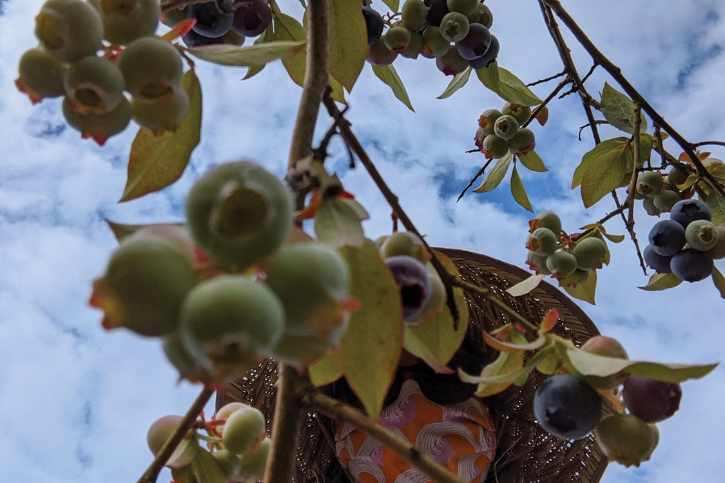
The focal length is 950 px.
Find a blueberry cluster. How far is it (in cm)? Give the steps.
Location: (562, 251)
Edge pixels: (529, 234), (599, 268)
Size in pixels = √((599 - 529)² + (268 - 234)²) = 78 px
True size ≈ 2.7 cm
Depth = focal length · true size / size in pixels = 950 · 2.7 / 78 = 32.9 cm
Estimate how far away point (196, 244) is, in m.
0.13
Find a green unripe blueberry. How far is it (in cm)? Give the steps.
Location: (240, 213)
Edge pixels: (191, 190), (288, 236)
Size in pixels = √((288 - 191)² + (236 - 190)²) = 107 px
True size ≈ 1.4 cm
Depth = focal length · true size / size in pixels = 950 · 1.4 / 107 = 12.4 cm
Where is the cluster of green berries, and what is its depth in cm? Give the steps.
Location: (227, 279)
Edge pixels: (99, 277), (347, 284)
Size in pixels = √((347 - 99)² + (284 - 277)²) = 248 px
True size ≈ 3.3 cm
Depth = focal length · true size / size in pixels = 950 · 3.3 / 248 = 12.6 cm
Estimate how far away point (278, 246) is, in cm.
12.9
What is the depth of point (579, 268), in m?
0.33
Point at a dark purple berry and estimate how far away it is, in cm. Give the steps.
Location: (410, 283)
Edge pixels: (402, 255), (418, 313)
Size in pixels = √((418 - 402)² + (313 - 255)²) = 60 px
True size ≈ 1.1 cm
Depth = focal length · true size / size in pixels = 950 · 1.1 / 60 = 17.4 cm
